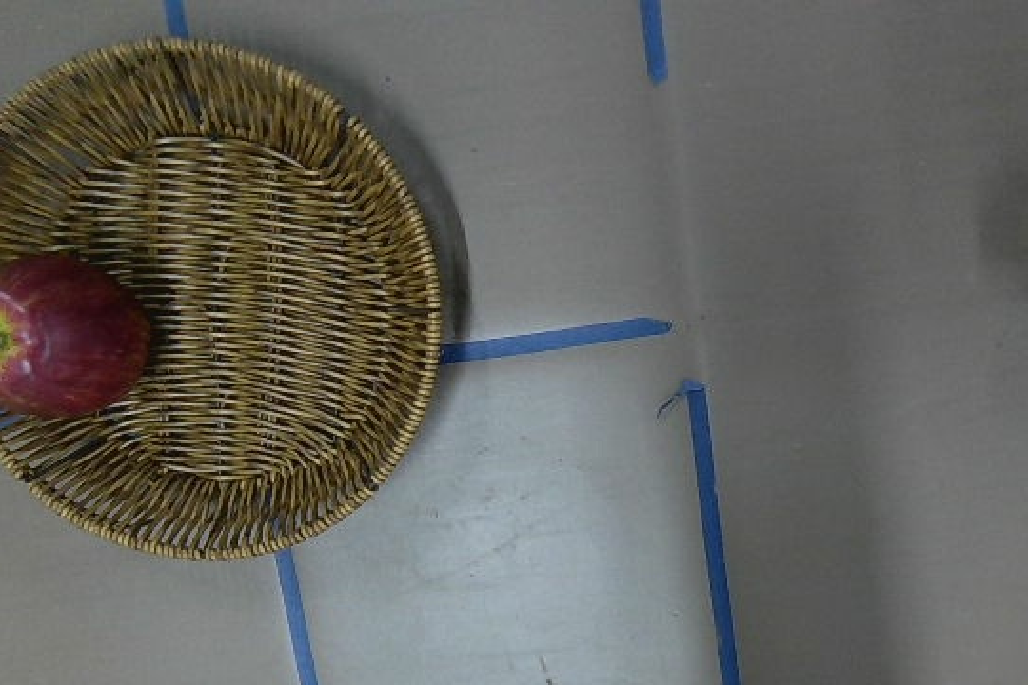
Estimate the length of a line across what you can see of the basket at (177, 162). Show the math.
Physical size ≈ 24.9 cm
Edges: (219, 44), (219, 558)
Size in pixels = 558 − 44 = 514 px
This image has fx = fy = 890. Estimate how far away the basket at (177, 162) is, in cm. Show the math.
Distance from the camera = focal length × physical size / size in pixels = 890 × 24.9 / 514 = 43.1 cm
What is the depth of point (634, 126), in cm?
44.9
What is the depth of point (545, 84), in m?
0.447
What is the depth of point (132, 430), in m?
0.477
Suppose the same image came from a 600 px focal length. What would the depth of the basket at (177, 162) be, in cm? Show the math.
Distance from the camera = focal length × physical size / size in pixels = 600 × 24.9 / 514 = 29.1 cm
